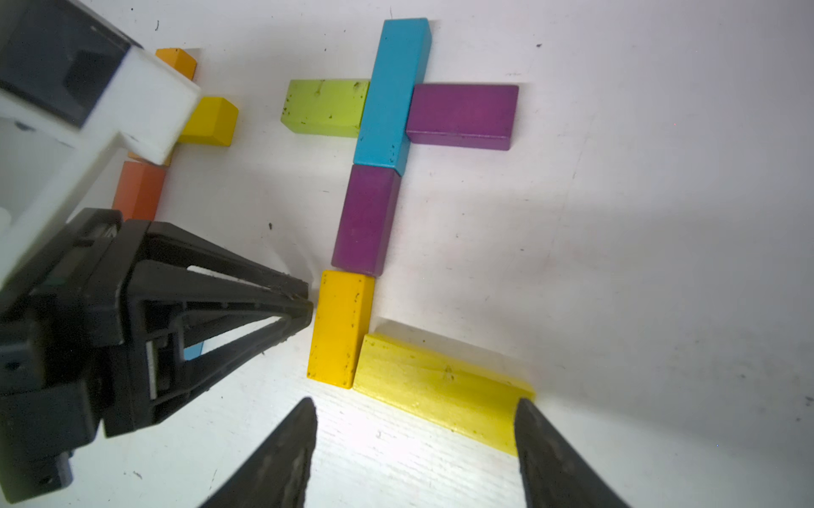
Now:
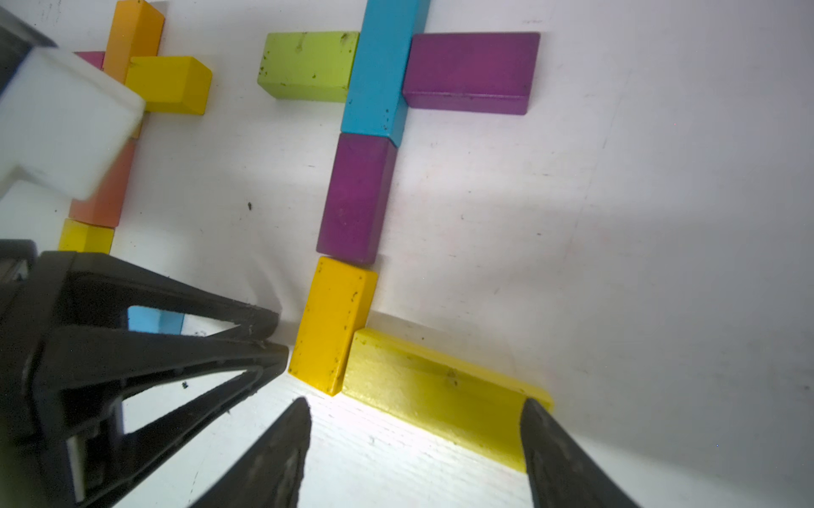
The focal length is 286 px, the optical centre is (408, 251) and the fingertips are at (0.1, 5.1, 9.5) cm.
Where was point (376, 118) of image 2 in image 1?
[384, 152]
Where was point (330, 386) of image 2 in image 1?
[345, 380]
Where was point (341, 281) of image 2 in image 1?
[344, 287]
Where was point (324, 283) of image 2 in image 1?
[330, 292]
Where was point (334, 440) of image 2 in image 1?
[344, 435]
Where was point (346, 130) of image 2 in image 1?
[358, 161]
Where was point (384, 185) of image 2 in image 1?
[390, 208]
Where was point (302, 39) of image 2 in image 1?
[320, 85]
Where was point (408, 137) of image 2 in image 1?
[410, 168]
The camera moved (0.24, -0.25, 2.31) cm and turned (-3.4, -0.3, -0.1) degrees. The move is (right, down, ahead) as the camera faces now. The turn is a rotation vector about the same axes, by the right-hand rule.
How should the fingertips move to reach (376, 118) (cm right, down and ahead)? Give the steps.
Match in image 1: (384, 152)
Lens distortion: small
With the camera's turn undone = (384, 152) rotated by (3.4, 0.3, 0.1) degrees = (385, 133)
Parallax in y = 133 - 118 = 15 px
Pixels from centre = 133 - 251 = -118 px
Depth = (focal length × move down - pixels from centre × move ahead) / parallax = (286 × (-0.25) - (-118) × 2.31) / 15 = (-71.5 - (-272.58)) / 15 = 201.08 / 15 = 13.4 cm
Right of the camera ≈ -1.5 cm
Down from the camera ≈ -5.9 cm
Offset = (right, down, depth) - fingertips = (-1.5, -5.9, 13.4) - (0.1, 5.1, 9.5) = (-1.6, -11.0, 3.9) cm
Is that point where the fingertips would close? no
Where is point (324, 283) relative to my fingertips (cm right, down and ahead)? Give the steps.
Match in image 1: (330, 292)
Lens distortion: small
With the camera's turn undone = (330, 292) rotated by (3.4, 0.3, 0.1) degrees = (332, 275)
Parallax in x = 332 - 324 = 8 px, too small to triangulate
Depth by eye ≈ 14.5 cm
Right of the camera = (x - centre x) × depth / focal length = (324 - 408) × 14.5 / 286 = -4.3 cm
Down from the camera = (y - centre y) × depth / focal length = (283 - 251) × 14.5 / 286 = 1.6 cm
Offset = (right, down, depth) - fingertips = (-4.3, 1.6, 14.5) - (0.1, 5.1, 9.5) = (-4.4, -3.5, 5.0) cm
Is that point where the fingertips would close? no
